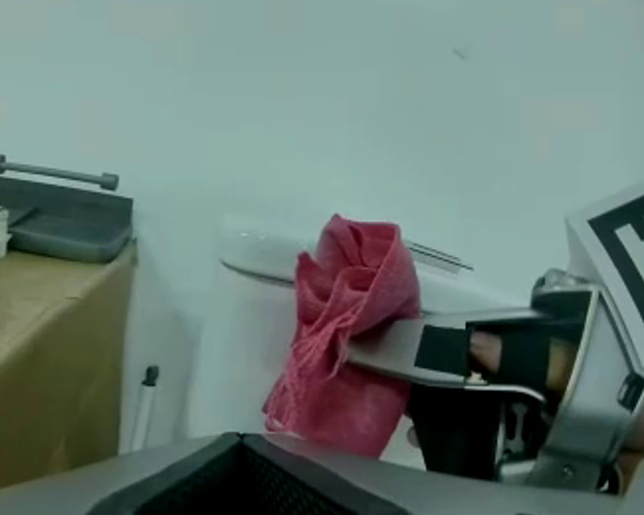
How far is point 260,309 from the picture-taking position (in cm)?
18.0

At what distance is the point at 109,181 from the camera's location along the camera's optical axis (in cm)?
23.1

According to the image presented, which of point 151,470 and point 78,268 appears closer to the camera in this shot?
point 151,470

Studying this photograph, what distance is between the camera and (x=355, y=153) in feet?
1.331

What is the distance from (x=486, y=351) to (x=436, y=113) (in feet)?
1.365

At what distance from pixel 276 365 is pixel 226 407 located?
0.162 ft

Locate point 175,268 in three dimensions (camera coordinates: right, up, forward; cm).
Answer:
(-18.8, -1.2, 35.4)

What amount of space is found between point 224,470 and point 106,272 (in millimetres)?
225

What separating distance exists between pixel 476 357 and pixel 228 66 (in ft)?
1.271

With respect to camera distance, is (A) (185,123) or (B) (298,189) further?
(B) (298,189)

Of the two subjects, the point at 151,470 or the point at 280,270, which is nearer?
the point at 151,470

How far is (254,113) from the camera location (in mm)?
351

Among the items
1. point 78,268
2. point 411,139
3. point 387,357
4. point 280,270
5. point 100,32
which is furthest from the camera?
point 411,139

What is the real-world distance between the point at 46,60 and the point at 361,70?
1.357 feet

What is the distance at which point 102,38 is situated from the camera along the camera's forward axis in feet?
0.867

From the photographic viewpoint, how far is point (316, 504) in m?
0.061

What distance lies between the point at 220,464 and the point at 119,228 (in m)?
0.319

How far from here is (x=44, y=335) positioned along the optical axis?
11.5 cm

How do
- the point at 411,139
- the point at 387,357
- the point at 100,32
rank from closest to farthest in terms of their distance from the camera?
the point at 387,357, the point at 100,32, the point at 411,139

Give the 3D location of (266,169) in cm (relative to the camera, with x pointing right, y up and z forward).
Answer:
(-6.7, 11.3, 37.0)

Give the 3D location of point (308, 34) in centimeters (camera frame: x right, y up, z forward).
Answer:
(-0.3, 29.2, 35.4)

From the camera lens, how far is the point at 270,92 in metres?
0.353

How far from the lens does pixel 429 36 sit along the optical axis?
41.0cm
